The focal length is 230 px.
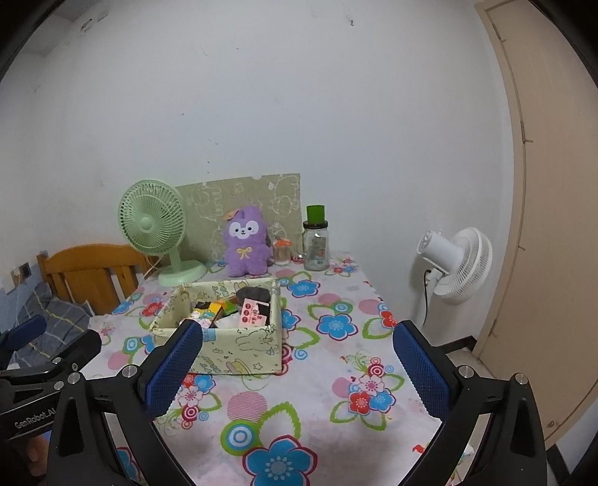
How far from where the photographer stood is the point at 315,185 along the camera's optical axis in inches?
29.33

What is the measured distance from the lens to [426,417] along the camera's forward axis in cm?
21.8

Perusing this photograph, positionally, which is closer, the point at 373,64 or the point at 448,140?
the point at 373,64

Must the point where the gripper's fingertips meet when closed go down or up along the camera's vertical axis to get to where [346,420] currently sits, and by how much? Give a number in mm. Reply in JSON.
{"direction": "down", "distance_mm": 179}

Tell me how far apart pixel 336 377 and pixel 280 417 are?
0.358 feet

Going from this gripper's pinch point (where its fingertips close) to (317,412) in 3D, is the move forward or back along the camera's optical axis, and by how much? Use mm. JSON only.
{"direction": "forward", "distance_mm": 130}

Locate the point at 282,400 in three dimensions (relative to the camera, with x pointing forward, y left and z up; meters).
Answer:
(0.283, 0.021, -0.206)

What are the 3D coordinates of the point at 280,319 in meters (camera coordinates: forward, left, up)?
(0.363, 0.028, -0.103)

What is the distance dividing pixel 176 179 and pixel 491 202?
1360 millimetres

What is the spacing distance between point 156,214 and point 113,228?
17.60 inches

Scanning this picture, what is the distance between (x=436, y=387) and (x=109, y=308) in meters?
1.24

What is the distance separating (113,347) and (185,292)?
0.743 feet

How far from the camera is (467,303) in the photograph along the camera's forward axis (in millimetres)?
982

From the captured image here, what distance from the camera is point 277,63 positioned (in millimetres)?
578

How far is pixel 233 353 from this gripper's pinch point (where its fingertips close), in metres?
0.22

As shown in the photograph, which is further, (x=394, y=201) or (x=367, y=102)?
(x=394, y=201)

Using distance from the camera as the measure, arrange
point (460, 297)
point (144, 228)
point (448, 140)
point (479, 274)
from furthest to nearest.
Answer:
point (448, 140) > point (460, 297) > point (479, 274) > point (144, 228)

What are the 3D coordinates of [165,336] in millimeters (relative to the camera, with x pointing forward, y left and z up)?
(281, 192, -117)

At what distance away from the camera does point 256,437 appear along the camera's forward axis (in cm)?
22.2

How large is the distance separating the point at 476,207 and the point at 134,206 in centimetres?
129.2

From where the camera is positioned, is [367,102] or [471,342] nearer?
[367,102]

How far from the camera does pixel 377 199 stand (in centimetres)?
77.2

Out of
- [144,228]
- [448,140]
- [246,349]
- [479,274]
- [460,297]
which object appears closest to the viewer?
[246,349]

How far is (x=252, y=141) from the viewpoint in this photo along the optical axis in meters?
0.68

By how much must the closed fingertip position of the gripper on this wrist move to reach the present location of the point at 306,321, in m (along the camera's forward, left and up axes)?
(0.331, -0.017, -0.097)

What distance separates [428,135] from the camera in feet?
2.26

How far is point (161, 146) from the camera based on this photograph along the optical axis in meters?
0.65
